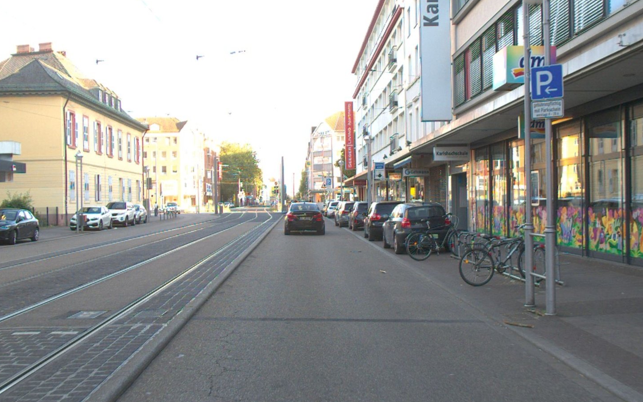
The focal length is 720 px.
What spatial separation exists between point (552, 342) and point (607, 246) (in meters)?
8.90

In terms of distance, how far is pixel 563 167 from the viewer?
21328 mm

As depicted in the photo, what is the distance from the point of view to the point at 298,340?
823cm

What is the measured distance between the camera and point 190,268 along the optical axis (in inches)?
649

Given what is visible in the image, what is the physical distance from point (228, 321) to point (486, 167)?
18244 millimetres

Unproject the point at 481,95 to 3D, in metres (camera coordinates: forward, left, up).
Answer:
(25.65, -5.68, 3.57)

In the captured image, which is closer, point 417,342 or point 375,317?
point 417,342

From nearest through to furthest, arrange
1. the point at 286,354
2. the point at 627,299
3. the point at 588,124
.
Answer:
1. the point at 286,354
2. the point at 627,299
3. the point at 588,124

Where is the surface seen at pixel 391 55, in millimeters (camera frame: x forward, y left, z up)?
(51439, -5011, 9898)

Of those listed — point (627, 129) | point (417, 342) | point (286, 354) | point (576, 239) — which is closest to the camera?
point (286, 354)

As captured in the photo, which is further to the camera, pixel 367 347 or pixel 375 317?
pixel 375 317

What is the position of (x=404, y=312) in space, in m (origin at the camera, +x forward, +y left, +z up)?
(10.27, -1.17, -1.51)

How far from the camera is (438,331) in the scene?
8767 millimetres

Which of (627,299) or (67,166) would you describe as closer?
(627,299)

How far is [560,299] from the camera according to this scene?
1094 cm

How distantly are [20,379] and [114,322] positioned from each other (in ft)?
8.12

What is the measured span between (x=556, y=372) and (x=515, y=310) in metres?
3.46

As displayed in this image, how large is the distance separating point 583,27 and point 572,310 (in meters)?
9.06

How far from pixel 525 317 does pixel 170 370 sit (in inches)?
201

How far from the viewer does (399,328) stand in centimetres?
899

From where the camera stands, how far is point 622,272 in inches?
531

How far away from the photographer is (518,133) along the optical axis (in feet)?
58.7

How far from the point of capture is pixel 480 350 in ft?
24.8
